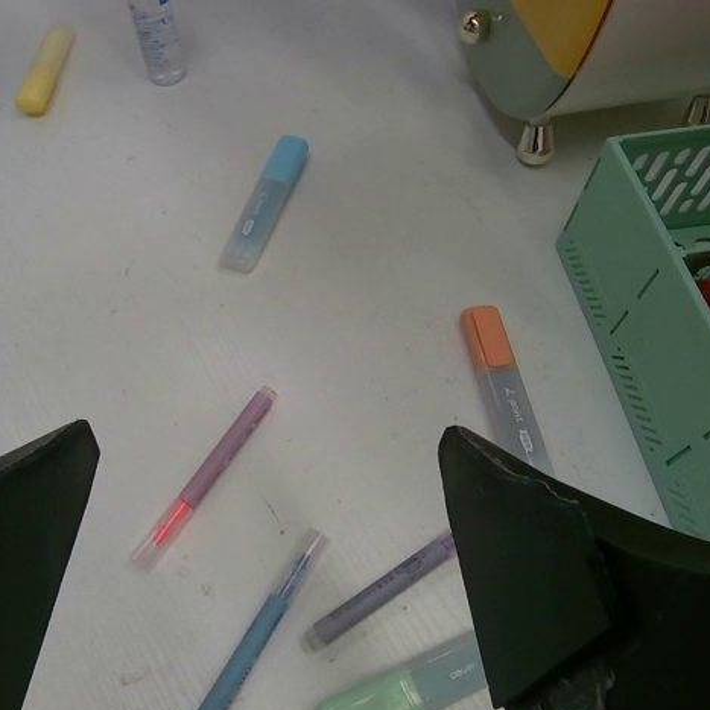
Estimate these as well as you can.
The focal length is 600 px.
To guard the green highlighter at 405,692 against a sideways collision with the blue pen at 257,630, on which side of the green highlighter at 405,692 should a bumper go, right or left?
left
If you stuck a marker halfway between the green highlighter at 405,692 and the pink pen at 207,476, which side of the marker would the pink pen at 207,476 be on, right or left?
left
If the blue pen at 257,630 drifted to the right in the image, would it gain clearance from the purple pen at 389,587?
no
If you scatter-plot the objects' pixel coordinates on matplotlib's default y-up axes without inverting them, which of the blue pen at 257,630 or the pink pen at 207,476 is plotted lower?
the pink pen
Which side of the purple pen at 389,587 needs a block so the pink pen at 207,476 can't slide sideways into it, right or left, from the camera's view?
left
